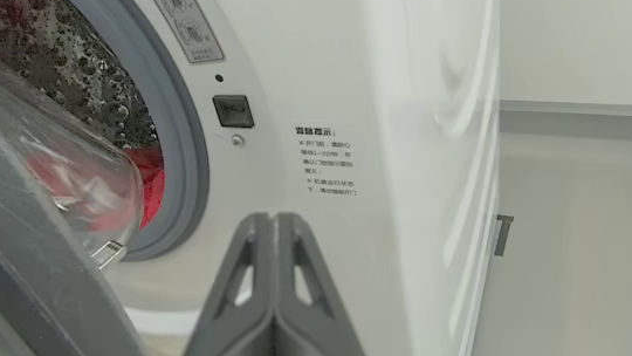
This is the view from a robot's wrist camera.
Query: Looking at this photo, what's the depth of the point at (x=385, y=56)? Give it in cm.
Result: Somewhere near 28.0 centimeters.
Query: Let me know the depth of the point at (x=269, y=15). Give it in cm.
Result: Approximately 27.6 centimeters.
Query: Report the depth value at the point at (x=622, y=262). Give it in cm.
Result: 76.7 centimeters.
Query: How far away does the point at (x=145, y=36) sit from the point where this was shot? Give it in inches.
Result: About 11.9 inches from the camera.
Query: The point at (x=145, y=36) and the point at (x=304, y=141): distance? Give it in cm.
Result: approx 10.0 centimeters
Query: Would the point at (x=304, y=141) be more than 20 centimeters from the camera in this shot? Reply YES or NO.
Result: YES
